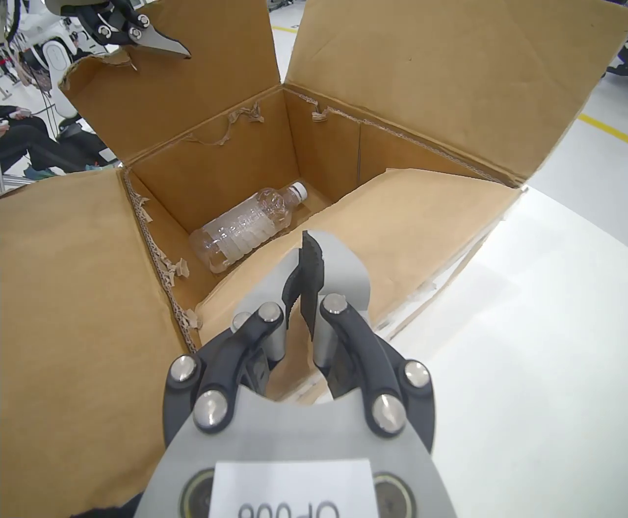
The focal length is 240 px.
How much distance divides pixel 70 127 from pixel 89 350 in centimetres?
218.5

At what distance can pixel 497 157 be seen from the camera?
15.0 cm

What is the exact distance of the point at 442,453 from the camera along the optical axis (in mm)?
204

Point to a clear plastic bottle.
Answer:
(244, 225)

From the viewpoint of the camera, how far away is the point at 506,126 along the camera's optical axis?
5.62 inches

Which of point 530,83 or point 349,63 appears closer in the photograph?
point 530,83

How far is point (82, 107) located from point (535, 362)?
53.5cm

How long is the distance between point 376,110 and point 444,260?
0.528 ft

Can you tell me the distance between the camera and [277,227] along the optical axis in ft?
1.177

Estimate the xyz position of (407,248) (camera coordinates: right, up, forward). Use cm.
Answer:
(6.8, 0.3, 14.9)

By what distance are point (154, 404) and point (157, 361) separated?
0.023 m

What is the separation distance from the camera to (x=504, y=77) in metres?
0.138

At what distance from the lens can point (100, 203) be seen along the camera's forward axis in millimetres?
223

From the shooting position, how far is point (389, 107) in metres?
0.204

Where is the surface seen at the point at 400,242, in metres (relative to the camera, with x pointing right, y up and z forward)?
(0.066, 0.008, 0.155)

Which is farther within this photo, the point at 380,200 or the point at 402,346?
the point at 402,346

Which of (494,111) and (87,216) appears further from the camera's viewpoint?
(87,216)

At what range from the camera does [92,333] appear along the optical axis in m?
0.139
